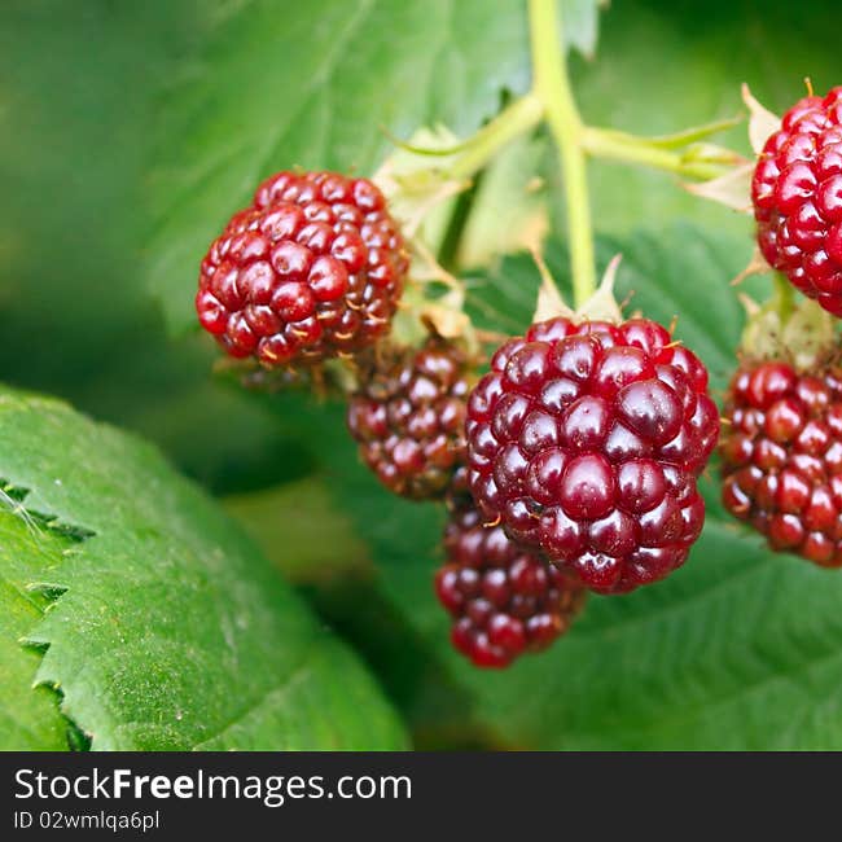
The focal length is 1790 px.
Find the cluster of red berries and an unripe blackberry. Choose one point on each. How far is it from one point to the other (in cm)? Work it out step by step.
Cluster of red berries: pixel (625, 386), depth ≈ 12.7 cm
Unripe blackberry: pixel (593, 447), depth ≈ 12.7 cm
Gap in the image plane ≈ 0.5 cm
Depth gap = 12.7 - 12.7 = 0.0 cm
Distance = √(gap in the image plane² + depth gap²) = √(0.5² + 0.0²) = 0.5 cm
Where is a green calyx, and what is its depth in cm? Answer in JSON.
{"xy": [789, 330], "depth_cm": 14.5}
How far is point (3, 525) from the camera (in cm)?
13.6
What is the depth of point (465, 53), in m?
0.171
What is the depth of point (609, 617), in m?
0.181
